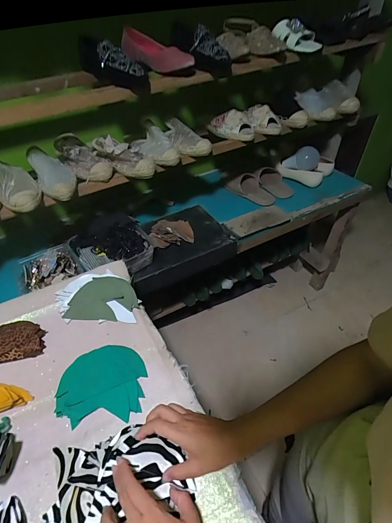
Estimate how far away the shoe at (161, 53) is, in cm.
73.3
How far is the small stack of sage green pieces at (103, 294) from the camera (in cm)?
60.8
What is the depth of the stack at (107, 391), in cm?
49.5
